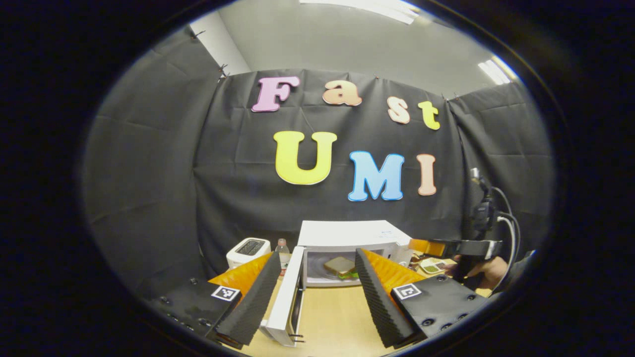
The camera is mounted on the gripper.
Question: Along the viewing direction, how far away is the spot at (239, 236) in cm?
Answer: 79.1 cm

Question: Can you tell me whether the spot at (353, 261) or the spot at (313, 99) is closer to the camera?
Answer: the spot at (353, 261)

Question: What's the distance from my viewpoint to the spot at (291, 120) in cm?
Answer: 86.1 cm

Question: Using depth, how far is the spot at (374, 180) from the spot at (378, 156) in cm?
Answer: 16.0 cm

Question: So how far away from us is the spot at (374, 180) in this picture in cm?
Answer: 86.5 cm

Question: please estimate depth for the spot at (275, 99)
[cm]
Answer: 86.6 cm

